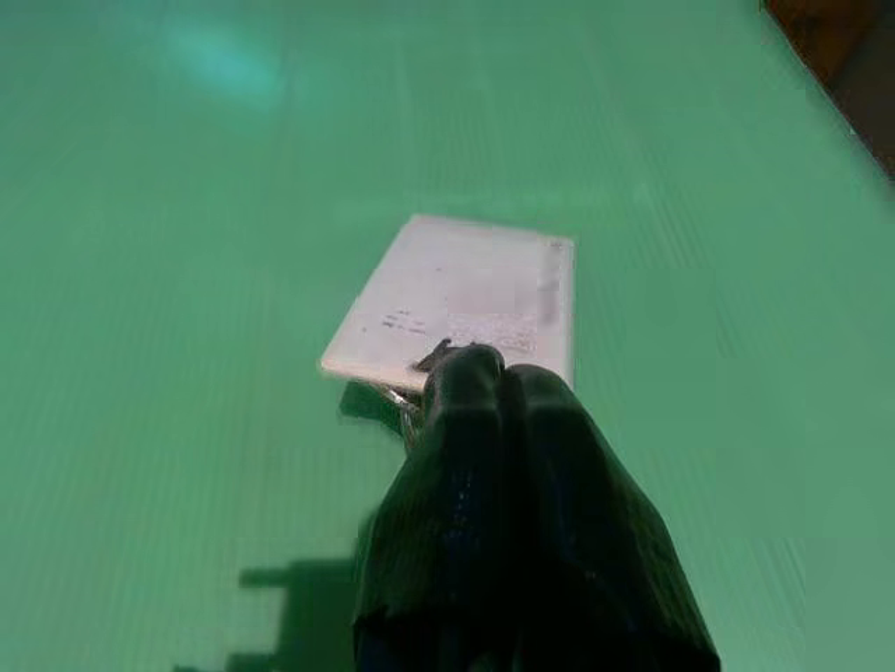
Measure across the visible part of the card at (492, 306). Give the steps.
Physical size ≈ 5.6 cm
Endpoints: (352, 305), (573, 307)
Apparent size = √((573 − 352)² + (307 − 305)²) = 221 px
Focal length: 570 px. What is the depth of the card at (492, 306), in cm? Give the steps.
Depth = focal length × physical size ÷ apparent size = 570 × 5.6 ÷ 221 = 14.4 cm
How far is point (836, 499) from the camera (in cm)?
14.5
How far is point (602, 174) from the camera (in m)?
0.201
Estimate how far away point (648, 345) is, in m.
0.167
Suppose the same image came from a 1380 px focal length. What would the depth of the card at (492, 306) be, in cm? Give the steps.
Depth = focal length × physical size ÷ apparent size = 1380 × 5.6 ÷ 221 = 35.0 cm
